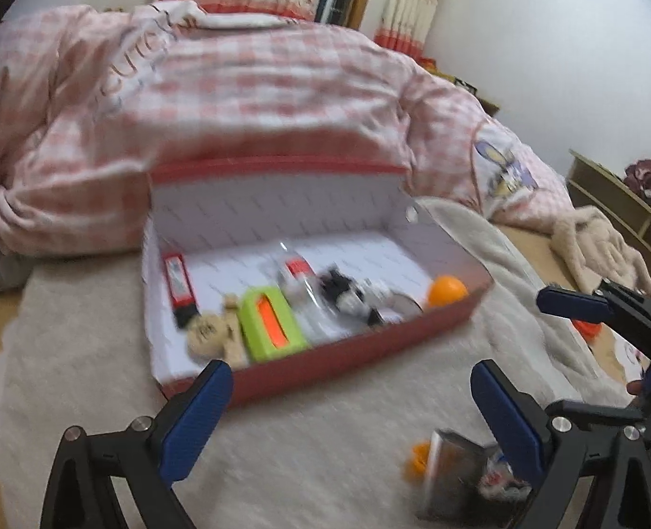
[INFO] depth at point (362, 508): 4.7 in
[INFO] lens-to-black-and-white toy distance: 8.9 in
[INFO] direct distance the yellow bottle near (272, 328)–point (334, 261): no yellow bottle visible
